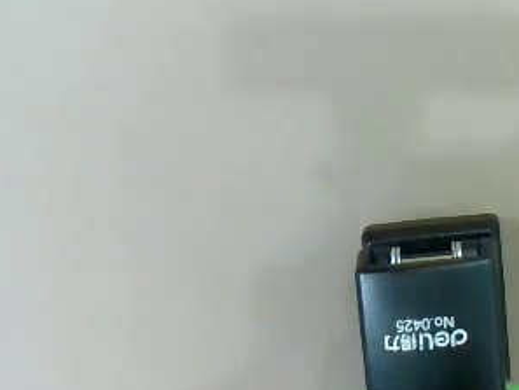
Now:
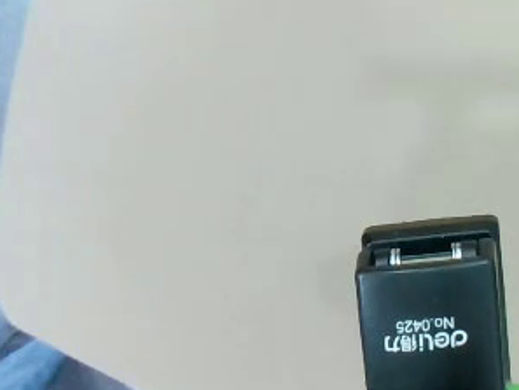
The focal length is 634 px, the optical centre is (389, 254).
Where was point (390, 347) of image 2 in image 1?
moved
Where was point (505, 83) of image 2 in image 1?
out of view
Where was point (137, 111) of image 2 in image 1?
[9, 168]
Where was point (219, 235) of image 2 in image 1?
out of view
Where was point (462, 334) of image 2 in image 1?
moved
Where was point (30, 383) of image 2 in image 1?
out of view
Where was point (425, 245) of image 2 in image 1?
on the gripper
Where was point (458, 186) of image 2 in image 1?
out of view
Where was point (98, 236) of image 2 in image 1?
out of view
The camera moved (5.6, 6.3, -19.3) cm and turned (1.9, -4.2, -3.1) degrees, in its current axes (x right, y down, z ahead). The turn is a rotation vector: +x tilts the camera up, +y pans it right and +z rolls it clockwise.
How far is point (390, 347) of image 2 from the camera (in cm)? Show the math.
In image 1: it moved, so can't triangulate
Depth ≈ 12.0 cm
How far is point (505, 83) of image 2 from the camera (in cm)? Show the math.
In image 1: out of view, so can't triangulate
Depth ≈ 32.7 cm
